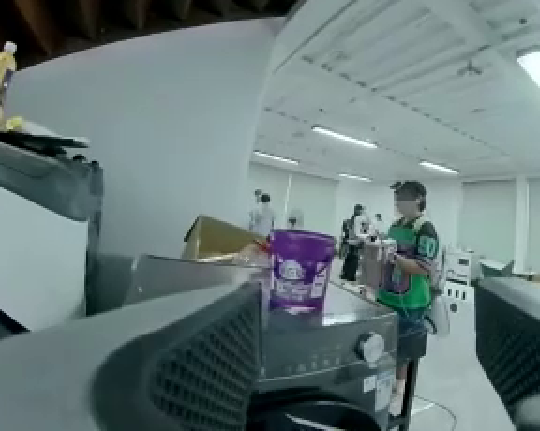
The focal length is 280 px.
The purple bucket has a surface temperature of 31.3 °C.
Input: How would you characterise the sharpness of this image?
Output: Somewhat soft and blurry
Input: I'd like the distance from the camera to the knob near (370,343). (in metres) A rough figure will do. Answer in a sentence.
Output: The knob near (370,343) has a depth from the camera of 0.6 metres.
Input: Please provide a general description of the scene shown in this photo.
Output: The photo shows a bright indoor room with white walls and a white ceiling, where a purple bucket stands on top of a dark appliance with a round silver control. A person wearing a dark cap and a green and black top with a number on it stands behind the appliance, and other people are visible further back. Dark textured parts of the gripper appear in the foreground.
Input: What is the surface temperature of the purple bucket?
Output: 31.3 °C
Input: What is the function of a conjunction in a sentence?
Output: A conjunction joins words, phrases or clauses together.
